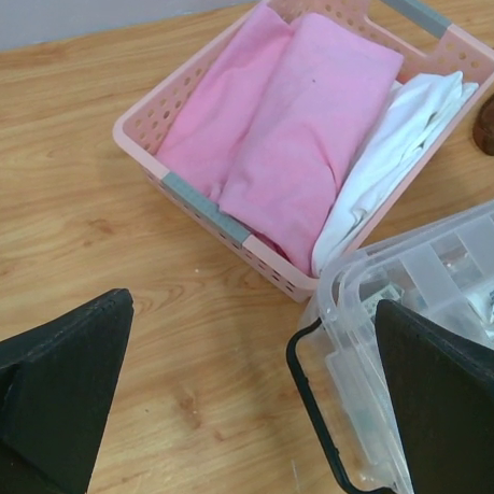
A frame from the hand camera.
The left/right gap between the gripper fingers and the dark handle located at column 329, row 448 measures 4.9 cm right.
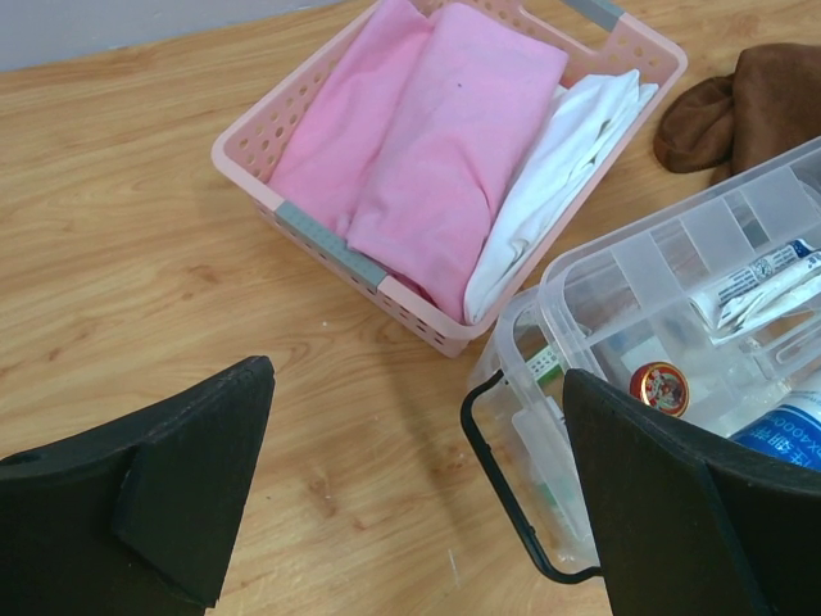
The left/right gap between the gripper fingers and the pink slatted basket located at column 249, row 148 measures 11.9 cm left.
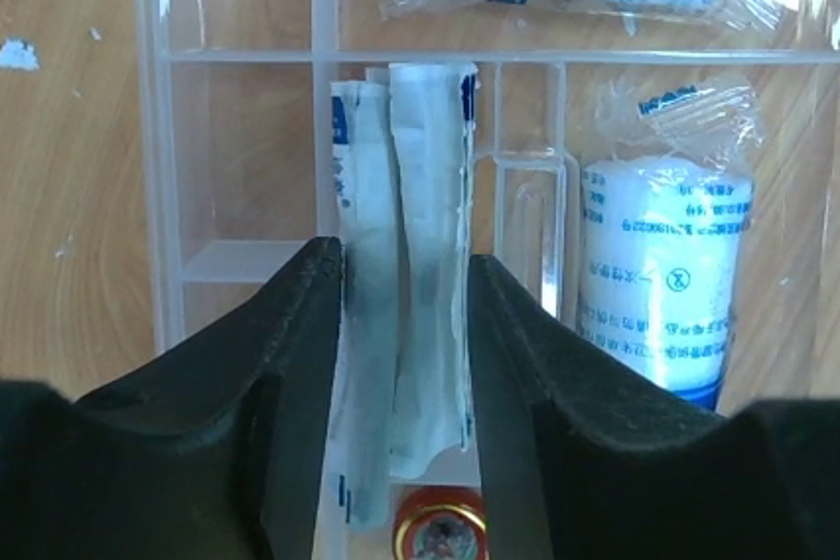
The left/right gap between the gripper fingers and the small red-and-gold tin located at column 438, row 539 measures 1.0 cm right.
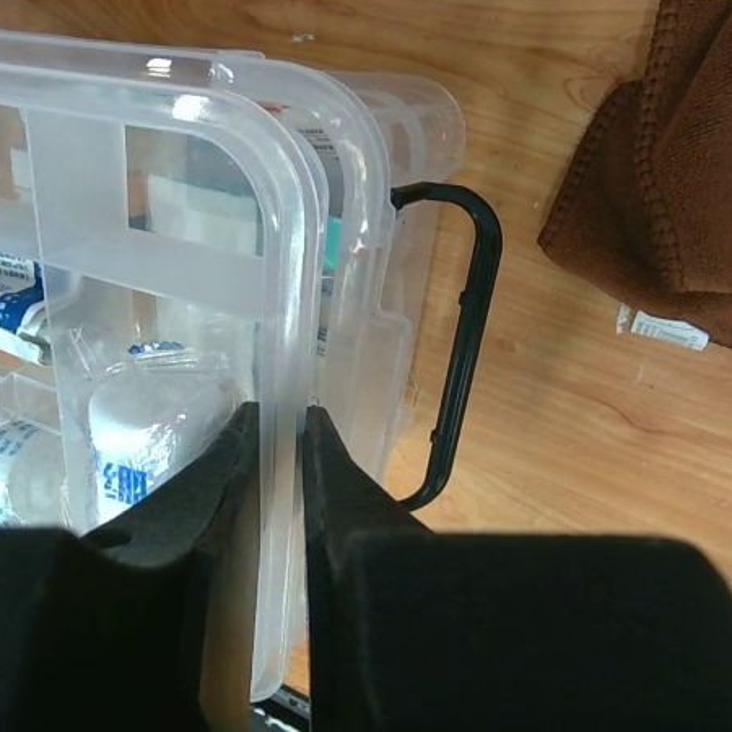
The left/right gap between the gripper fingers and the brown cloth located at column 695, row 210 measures 11.5 cm right.
